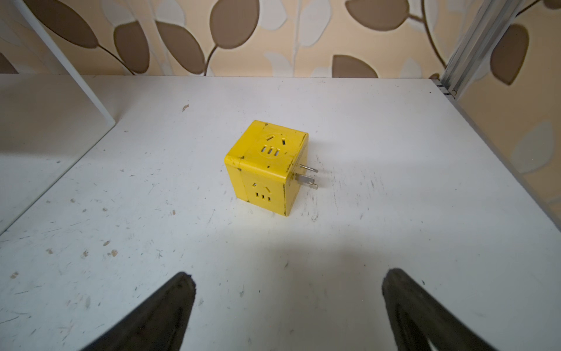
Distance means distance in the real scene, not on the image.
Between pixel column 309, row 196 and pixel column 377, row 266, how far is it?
Straight line: 0.086 m.

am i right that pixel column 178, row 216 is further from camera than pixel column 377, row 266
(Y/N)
Y.

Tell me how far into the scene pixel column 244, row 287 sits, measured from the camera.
Close to 0.161 m.

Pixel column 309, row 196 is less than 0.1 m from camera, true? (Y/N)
N.

